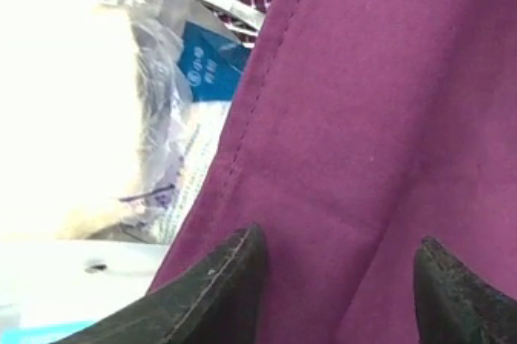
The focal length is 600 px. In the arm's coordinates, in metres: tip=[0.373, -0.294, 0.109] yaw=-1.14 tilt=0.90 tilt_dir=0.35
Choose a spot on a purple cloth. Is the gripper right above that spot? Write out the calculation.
Purple cloth: at (510, 63)
Going straight down, the gripper lands at: (335, 250)
Offset right in the image ~ 0.064 m
Offset up in the image ~ 0.058 m
Image right, in the arm's axes = (cos(yaw), sin(yaw)) = (cos(-1.14), sin(-1.14)) = (0.418, -0.909)
Image up, in the arm's axes = (-sin(yaw), cos(yaw)) = (0.909, 0.418)
Move = offset right * image right + offset up * image up = 0.064 * (0.418, -0.909) + 0.058 * (0.909, 0.418) = (0.079, -0.034) m
Goal = tip + move = (0.373, -0.294) + (0.079, -0.034) = (0.452, -0.328) m
Length of the move = sqrt(0.079**2 + (-0.034)**2) = 0.086 m
Lined up (within 0.02 m)? 0.086 >= 0.02, so no
